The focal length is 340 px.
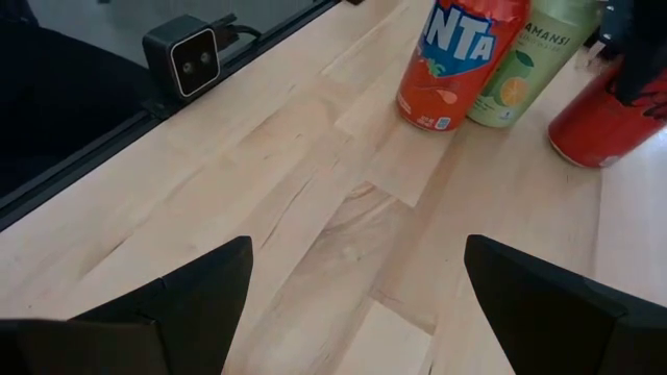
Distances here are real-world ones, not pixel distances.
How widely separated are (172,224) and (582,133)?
33.6 cm

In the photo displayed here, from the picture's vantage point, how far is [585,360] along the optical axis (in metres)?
0.062

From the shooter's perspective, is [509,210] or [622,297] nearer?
[622,297]

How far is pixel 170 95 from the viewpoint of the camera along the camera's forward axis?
26.2 cm

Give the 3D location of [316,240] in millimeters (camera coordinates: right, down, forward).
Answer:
(-10, 34, 226)

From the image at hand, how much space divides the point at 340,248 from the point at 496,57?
178 millimetres

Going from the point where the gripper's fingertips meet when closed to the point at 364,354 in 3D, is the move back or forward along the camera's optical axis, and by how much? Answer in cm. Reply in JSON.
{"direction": "forward", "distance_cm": 8.1}

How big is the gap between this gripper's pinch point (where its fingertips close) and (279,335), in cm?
10.8

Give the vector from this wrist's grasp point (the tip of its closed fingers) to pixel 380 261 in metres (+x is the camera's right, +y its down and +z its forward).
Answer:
(0.023, 0.030, 0.116)

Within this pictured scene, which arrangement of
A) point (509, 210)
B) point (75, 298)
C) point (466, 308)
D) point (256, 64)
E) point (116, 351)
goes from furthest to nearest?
point (256, 64) > point (509, 210) > point (466, 308) > point (75, 298) > point (116, 351)

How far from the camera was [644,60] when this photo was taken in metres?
0.229

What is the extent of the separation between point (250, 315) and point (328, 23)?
0.329 metres

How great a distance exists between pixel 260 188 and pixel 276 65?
0.146m

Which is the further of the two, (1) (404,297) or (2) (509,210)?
(2) (509,210)

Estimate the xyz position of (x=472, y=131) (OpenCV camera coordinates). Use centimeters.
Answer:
(13.4, -5.5, 31.9)

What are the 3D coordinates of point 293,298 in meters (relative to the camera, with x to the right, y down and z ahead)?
(-0.023, 0.065, 0.201)

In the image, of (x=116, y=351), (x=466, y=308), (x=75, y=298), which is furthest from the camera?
(x=466, y=308)

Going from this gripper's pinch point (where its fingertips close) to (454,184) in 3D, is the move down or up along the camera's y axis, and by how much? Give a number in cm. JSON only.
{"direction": "up", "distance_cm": 2.3}

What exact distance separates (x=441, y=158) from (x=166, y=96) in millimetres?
232

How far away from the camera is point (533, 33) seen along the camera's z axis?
0.801 feet

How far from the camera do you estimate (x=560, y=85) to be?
0.396 m

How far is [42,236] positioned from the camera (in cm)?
19.5

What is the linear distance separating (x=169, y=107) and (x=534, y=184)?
12.34 inches

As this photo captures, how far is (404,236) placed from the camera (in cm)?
23.9

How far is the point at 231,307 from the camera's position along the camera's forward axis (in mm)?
89

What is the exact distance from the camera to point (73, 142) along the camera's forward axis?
254mm

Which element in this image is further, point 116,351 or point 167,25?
point 167,25
